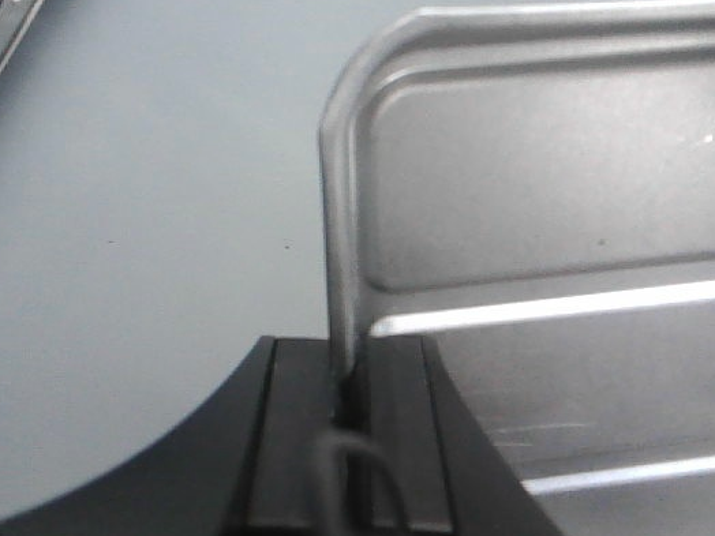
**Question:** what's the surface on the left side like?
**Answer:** it's a plain, smooth, pale blue-grey surface with a couple of tiny dark specks.

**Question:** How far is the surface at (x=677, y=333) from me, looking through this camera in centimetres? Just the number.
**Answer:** 14.4

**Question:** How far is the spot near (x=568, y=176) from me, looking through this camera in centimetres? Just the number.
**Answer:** 12.9

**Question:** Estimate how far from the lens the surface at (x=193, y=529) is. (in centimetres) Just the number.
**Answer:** 6.1

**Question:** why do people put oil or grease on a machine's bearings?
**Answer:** it cuts down friction so the parts turn smoothly and wear out more slowly.

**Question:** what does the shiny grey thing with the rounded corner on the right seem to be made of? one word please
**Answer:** metal

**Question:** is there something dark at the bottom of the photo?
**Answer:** yes, there is

